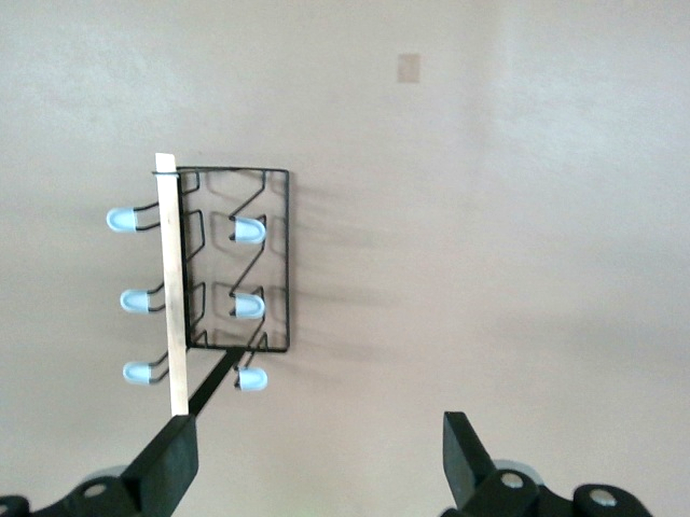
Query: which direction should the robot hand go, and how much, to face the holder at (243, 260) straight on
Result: Needs 11.8 centimeters left and 3.6 centimeters up to point at the holder at (243, 260).
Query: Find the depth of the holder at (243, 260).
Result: Around 50.7 centimeters.
